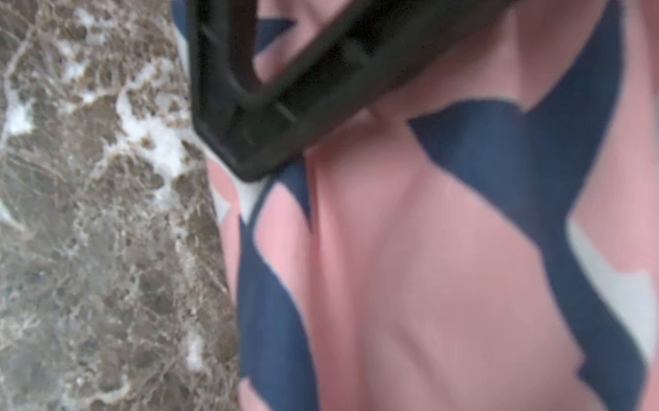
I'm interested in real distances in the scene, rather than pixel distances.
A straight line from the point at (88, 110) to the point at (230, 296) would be 6 cm long.
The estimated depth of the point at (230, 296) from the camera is 13 cm.
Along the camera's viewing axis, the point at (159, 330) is 12 cm out.
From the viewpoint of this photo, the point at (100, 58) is 13 cm away.
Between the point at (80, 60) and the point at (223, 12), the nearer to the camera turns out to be the point at (223, 12).
